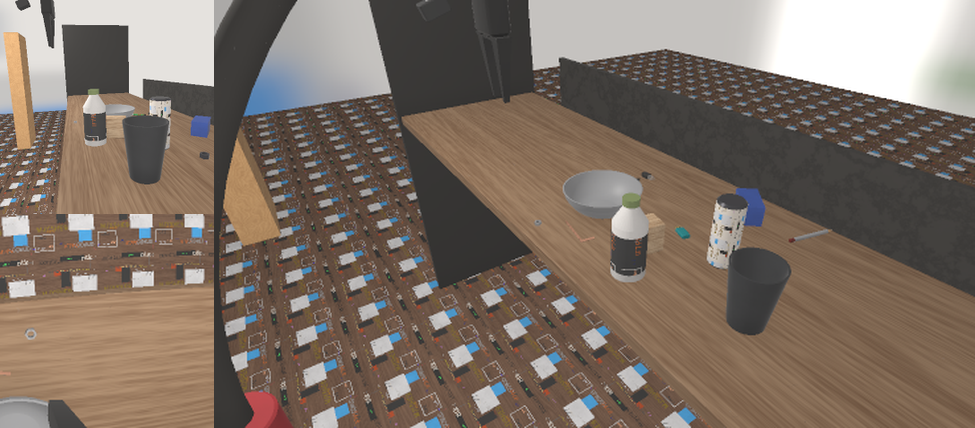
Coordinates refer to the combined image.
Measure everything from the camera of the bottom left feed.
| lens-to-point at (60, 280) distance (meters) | 1.23 |
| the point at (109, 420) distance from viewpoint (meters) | 0.51 |
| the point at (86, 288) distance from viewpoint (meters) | 1.27 |
